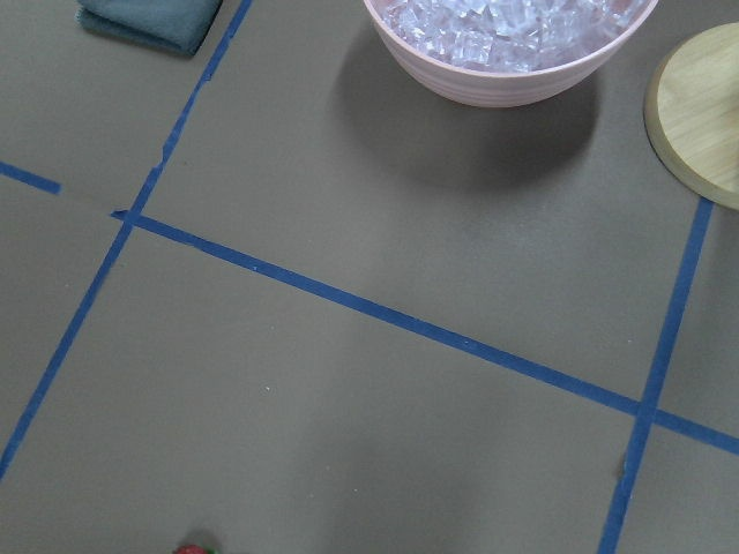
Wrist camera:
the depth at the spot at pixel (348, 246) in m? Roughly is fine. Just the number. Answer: 0.40
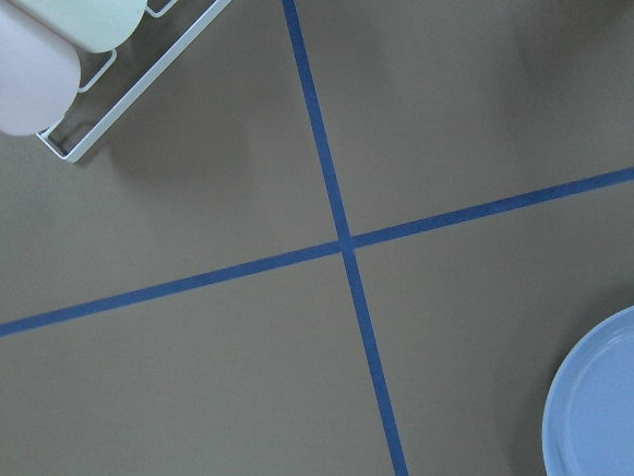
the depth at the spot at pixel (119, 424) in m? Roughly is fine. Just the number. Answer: 0.41
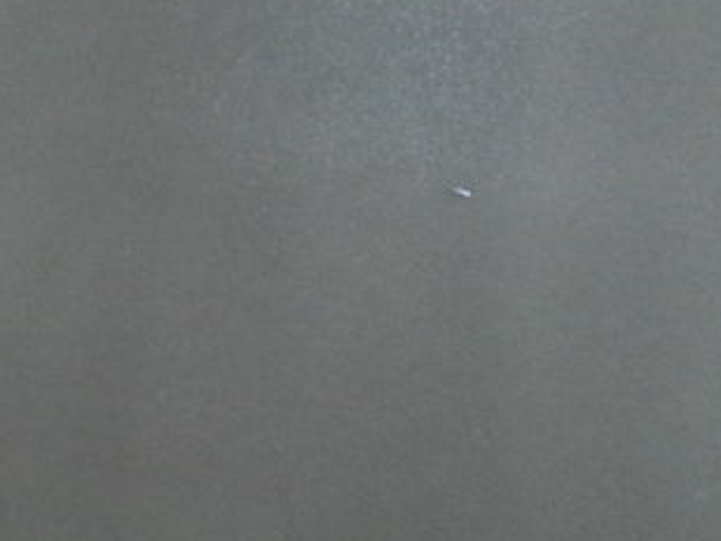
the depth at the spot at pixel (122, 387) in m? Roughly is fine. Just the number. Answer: 0.18
